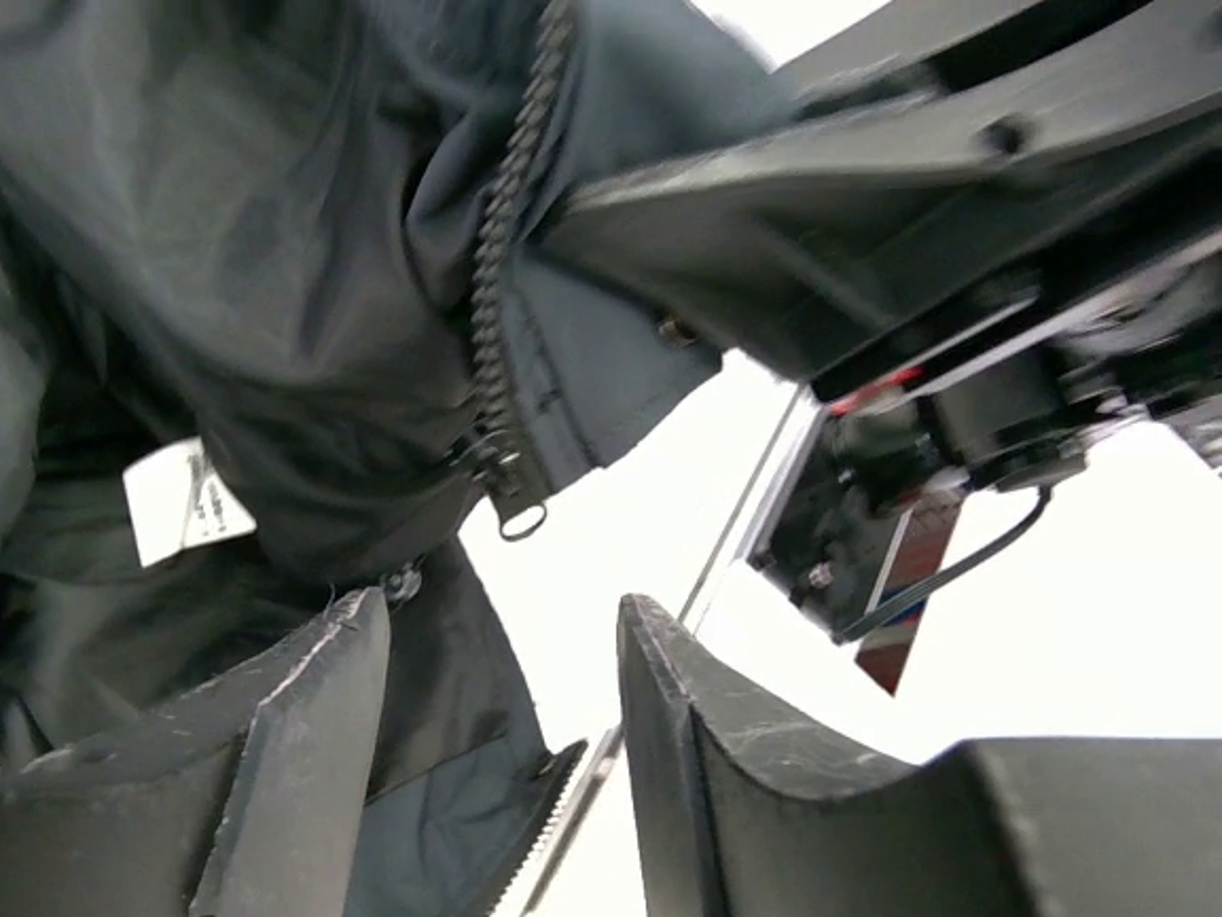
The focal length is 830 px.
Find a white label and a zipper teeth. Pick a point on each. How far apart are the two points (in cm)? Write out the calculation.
White label: at (185, 496), depth ≈ 27.6 cm
Zipper teeth: at (502, 234), depth ≈ 14.6 cm
Difference across the image ≈ 11.8 cm
Depth difference = 27.6 − 14.6 = 13.0 cm
Total distance = √(difference across the image² + depth difference²) = √(11.8² + 13.0²) = 17.6 cm
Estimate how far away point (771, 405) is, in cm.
46.3
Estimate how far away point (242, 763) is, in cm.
8.2
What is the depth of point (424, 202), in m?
0.15
